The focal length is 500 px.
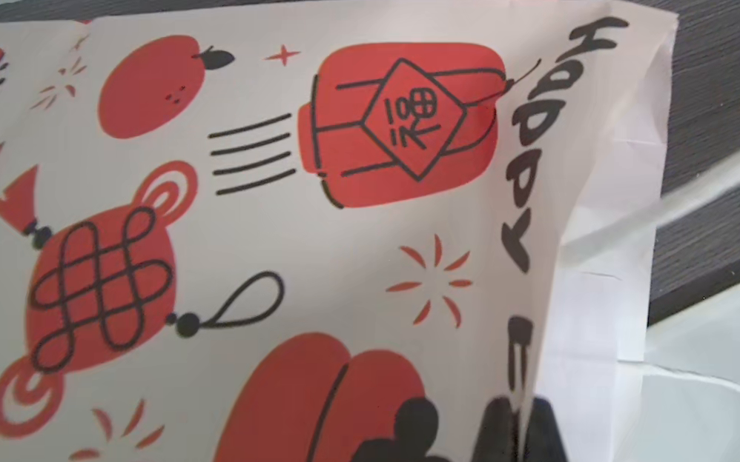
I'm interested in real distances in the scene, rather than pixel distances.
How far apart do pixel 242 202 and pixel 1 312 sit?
0.300ft

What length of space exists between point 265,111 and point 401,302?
0.290 feet

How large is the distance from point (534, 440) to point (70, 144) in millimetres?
212

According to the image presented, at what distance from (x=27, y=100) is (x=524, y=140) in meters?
0.223

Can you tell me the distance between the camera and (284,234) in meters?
0.174

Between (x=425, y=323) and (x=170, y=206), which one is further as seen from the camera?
(x=170, y=206)

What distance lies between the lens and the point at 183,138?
20.5cm

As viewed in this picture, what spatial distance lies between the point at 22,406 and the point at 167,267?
0.190ft

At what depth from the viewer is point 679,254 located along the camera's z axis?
0.824 ft

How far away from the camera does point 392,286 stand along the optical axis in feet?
0.481

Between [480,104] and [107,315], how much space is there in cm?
13.8

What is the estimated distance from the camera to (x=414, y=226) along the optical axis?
0.148m

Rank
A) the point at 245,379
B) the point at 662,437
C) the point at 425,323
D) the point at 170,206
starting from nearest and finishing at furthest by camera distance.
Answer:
the point at 425,323 < the point at 245,379 < the point at 170,206 < the point at 662,437

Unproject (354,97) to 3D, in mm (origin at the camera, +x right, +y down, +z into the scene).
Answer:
(-4, -43, 173)

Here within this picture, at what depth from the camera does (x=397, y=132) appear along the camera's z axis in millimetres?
160

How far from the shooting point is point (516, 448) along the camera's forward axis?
0.268 ft

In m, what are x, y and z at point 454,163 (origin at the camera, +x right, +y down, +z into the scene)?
(0.025, -0.019, 0.145)

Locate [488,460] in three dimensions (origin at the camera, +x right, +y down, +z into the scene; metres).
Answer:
(0.019, 0.033, 0.081)

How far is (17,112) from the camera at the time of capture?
0.822 feet

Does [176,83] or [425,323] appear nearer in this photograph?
[425,323]

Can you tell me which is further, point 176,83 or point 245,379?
point 176,83

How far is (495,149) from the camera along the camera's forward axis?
0.133m

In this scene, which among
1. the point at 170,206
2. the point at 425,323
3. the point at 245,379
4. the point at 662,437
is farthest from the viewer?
the point at 662,437
